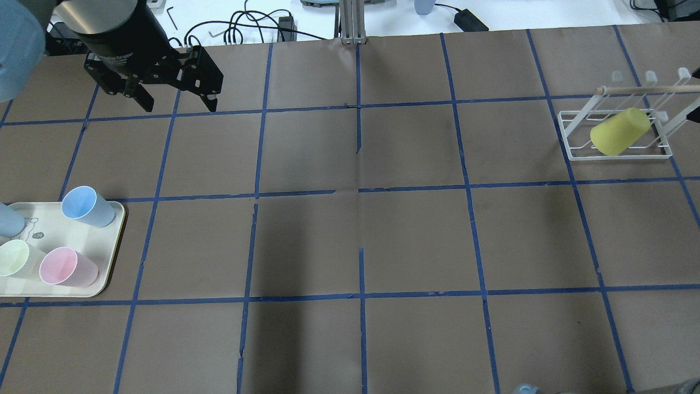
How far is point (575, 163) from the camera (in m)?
0.88
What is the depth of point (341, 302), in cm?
78.1
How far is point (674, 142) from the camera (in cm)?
89.0
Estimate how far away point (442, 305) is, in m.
0.77
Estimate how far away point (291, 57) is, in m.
1.06
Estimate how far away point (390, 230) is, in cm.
83.9
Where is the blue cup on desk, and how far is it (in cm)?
(422, 7), 118.4 cm
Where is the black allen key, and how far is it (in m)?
(168, 9), 1.291 m
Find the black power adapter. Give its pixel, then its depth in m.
(464, 18), 1.172 m
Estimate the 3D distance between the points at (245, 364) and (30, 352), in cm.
44.5
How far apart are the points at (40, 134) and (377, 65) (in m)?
0.91
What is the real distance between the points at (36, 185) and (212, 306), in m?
0.57
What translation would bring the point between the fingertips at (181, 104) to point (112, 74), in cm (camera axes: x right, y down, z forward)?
-6.6, -2.7, -4.9
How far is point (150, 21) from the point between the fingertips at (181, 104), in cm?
15.3
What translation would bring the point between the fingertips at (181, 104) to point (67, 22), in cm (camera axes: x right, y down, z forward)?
-2.3, -3.1, -18.5
